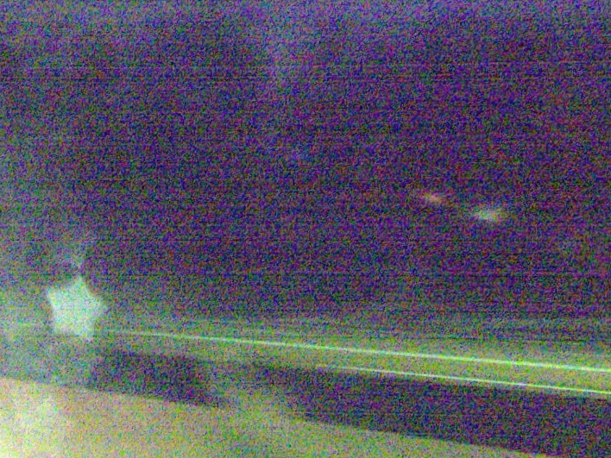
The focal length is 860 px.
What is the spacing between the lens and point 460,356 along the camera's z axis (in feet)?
61.2

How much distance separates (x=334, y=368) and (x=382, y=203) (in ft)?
81.1

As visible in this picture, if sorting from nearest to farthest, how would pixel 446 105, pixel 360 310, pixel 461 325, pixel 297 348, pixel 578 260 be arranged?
pixel 297 348, pixel 461 325, pixel 360 310, pixel 578 260, pixel 446 105

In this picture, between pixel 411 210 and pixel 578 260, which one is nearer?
pixel 578 260

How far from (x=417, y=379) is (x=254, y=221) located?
2801cm

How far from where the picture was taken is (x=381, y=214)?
1524 inches

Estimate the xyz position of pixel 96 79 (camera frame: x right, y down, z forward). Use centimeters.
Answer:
(-1482, -1042, 5992)

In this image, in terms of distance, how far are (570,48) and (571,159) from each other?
4.64m

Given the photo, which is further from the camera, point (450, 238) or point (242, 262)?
point (242, 262)

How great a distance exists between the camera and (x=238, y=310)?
1507 inches

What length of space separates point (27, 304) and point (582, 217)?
26.2m

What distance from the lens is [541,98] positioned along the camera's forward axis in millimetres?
38713

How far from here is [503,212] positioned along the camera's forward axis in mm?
38894

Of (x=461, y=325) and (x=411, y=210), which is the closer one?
(x=461, y=325)

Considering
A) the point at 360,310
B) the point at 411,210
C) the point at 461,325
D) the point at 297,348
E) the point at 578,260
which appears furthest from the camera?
the point at 411,210

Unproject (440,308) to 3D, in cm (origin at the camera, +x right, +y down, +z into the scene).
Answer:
(445, 267, 3154)

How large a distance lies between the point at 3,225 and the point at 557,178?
30.3 meters

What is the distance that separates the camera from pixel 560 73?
38084 mm

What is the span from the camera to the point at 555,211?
126 feet

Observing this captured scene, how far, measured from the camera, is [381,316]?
3182 centimetres

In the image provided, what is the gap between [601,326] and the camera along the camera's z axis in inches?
1116

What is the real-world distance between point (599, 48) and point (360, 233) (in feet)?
40.2

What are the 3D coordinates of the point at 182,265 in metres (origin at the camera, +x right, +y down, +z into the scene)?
(-6.11, 1.77, 42.70)
